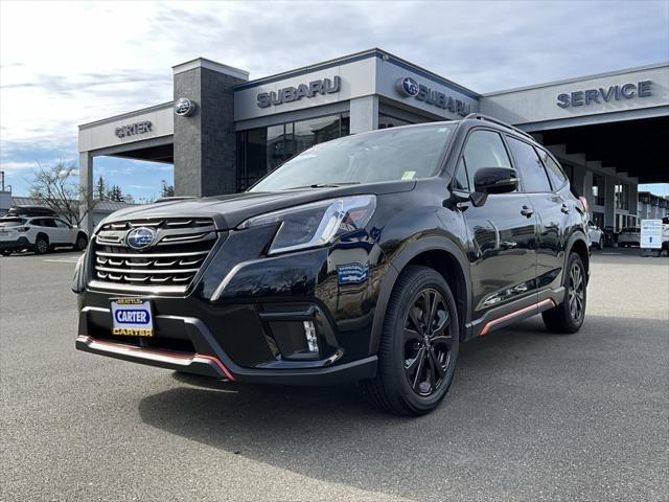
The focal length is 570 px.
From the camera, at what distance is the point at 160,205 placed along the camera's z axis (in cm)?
331

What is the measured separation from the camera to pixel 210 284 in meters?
2.66

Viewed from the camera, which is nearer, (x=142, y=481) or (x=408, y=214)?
(x=142, y=481)

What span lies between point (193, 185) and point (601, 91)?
691 inches

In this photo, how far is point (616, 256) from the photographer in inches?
864

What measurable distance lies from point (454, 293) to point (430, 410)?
2.59ft

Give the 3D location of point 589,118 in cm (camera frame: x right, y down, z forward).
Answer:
(1068, -555, 2380)

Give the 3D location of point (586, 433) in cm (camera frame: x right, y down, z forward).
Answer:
(134, 97, 302)

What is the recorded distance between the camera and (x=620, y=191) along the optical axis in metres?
46.9

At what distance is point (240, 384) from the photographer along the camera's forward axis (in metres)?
3.85

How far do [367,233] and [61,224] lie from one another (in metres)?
25.2

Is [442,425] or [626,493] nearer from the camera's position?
[626,493]

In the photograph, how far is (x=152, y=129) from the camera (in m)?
29.9

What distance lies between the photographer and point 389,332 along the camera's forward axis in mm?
2947

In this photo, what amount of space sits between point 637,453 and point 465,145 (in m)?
2.20

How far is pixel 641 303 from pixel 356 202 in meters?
6.73

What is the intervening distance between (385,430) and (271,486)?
83 centimetres

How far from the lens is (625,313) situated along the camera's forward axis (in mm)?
7176

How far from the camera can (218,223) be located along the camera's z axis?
2.74 meters

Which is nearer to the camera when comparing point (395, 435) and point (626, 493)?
point (626, 493)

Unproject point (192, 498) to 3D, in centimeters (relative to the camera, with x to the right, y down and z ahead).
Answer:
(-58, 101, 231)

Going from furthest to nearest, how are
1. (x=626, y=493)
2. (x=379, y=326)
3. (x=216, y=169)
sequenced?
(x=216, y=169), (x=379, y=326), (x=626, y=493)

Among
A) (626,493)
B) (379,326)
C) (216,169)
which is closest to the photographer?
(626,493)
